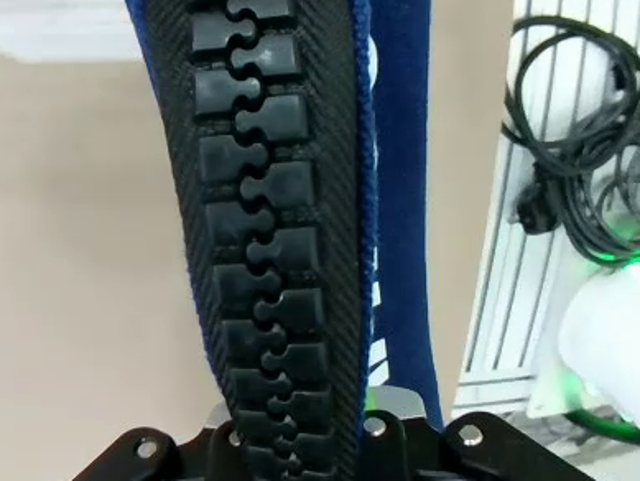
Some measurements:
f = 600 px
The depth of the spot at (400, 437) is 10.4cm.
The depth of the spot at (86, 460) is 38.7cm.
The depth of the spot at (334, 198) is 7.0cm.
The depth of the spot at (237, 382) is 7.8cm.
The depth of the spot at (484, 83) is 32.4cm.
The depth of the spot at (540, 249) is 53.7cm.
